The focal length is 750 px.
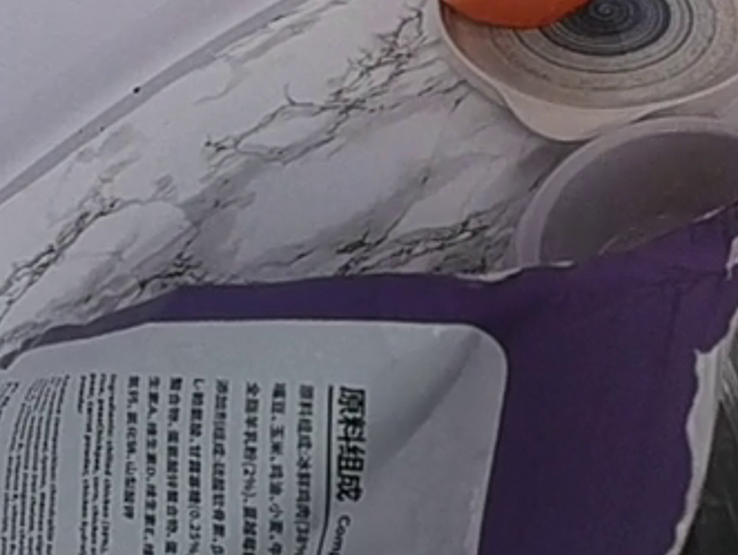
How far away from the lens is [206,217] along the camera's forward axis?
39.9cm

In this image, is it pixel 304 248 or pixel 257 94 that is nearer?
pixel 304 248

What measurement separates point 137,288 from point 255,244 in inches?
2.73

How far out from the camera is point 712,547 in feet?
0.19

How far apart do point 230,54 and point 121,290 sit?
171 mm

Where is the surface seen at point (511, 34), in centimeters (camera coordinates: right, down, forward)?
(7.4, -13.2, 38.9)

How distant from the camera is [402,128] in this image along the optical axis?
0.39m

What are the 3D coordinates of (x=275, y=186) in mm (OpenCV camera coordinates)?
(-49, -48, 395)

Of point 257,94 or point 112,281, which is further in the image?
point 257,94

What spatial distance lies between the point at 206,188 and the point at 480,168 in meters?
0.15

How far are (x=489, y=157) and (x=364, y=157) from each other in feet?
0.21

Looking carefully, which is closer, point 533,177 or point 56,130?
point 533,177

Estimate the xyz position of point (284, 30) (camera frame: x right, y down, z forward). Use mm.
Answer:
(-55, -157, 462)

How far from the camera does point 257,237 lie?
1.250 feet

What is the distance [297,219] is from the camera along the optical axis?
38.0 cm

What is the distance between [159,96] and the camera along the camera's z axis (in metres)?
0.46

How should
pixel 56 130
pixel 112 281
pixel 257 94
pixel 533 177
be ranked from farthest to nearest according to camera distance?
pixel 56 130 → pixel 257 94 → pixel 112 281 → pixel 533 177

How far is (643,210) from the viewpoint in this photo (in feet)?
1.00

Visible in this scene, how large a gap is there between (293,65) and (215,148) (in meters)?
0.07

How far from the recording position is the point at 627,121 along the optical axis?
1.077 ft

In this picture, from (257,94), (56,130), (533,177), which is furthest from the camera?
(56,130)

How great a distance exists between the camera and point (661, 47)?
0.36 metres

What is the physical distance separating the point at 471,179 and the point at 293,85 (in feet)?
0.44
